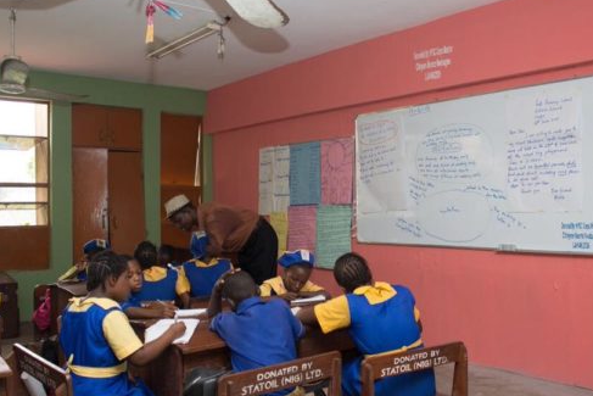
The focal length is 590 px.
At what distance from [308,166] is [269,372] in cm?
396

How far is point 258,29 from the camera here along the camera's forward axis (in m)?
4.94

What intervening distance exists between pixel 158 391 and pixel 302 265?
120cm

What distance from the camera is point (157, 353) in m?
2.20

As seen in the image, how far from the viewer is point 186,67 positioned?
20.4 ft

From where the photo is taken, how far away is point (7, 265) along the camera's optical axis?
6215 mm

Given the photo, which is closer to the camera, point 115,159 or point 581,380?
point 581,380

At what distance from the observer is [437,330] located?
15.2 feet

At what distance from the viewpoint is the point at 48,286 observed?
4.72m

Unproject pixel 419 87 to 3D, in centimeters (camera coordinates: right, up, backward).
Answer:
(96, 86, -463)

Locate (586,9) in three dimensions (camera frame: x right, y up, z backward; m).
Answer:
(1.79, 1.16, -3.67)

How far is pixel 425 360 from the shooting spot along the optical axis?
2272 mm

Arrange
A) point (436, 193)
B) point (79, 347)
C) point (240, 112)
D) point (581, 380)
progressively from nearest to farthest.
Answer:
point (79, 347), point (581, 380), point (436, 193), point (240, 112)

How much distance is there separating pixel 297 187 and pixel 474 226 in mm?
2135

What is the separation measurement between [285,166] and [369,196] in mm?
1304

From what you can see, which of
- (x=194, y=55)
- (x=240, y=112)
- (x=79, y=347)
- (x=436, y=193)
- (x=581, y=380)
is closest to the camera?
(x=79, y=347)

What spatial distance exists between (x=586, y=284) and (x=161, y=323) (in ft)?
8.81

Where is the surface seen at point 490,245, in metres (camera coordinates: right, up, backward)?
(1.39, -0.34, -4.23)

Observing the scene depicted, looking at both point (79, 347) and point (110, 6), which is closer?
point (79, 347)

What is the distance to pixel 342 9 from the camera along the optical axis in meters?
4.37

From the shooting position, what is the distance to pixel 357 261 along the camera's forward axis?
2.64 metres

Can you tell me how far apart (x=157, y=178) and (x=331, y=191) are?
2.47 m

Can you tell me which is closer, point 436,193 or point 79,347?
point 79,347
